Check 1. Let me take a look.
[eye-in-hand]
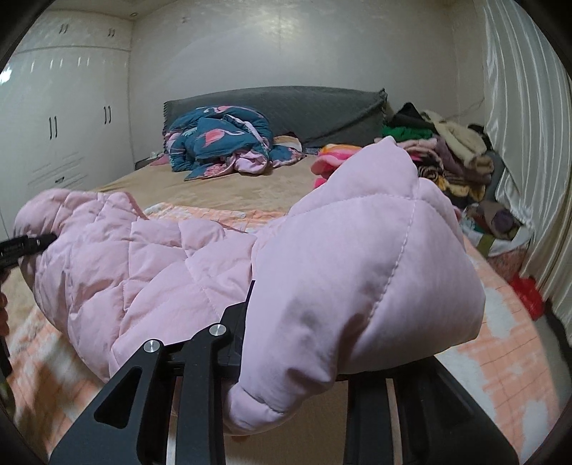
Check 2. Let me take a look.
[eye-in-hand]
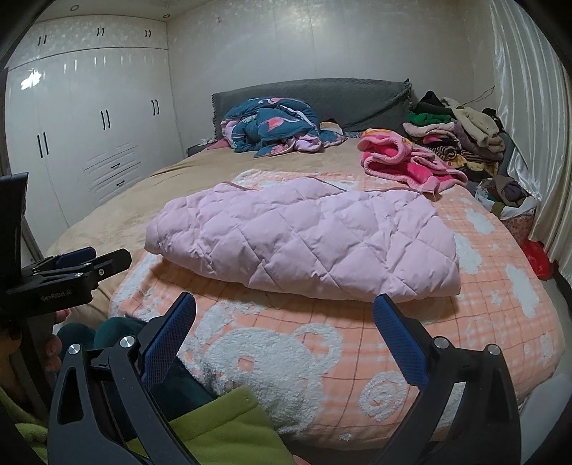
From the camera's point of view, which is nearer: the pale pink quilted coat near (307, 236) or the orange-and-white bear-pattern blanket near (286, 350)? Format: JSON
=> {"estimate": "orange-and-white bear-pattern blanket"}
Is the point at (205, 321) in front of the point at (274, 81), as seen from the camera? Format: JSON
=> {"estimate": true}
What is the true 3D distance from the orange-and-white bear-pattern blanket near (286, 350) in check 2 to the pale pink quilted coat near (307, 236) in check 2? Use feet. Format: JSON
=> {"estimate_ft": 0.5}
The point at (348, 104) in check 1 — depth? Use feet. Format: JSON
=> {"estimate_ft": 5.3}
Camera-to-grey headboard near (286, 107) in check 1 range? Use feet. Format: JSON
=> {"estimate_ft": 5.6}
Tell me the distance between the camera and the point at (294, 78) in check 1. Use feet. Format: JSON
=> {"estimate_ft": 5.6}
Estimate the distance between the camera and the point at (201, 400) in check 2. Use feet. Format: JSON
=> {"estimate_ft": 0.8}
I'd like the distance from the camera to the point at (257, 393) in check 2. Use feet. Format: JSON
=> {"estimate_ft": 0.8}
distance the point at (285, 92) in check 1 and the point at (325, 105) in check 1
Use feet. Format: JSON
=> {"estimate_ft": 1.3}
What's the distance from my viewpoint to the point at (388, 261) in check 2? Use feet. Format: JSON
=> {"estimate_ft": 1.0}
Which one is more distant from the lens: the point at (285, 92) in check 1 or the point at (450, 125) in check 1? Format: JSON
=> {"estimate": "point at (285, 92) in check 1"}
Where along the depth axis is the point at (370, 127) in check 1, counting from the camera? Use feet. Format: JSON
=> {"estimate_ft": 5.3}
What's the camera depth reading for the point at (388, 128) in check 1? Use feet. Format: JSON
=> {"estimate_ft": 4.9}
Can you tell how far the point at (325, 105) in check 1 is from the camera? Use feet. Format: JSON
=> {"estimate_ft": 5.4}
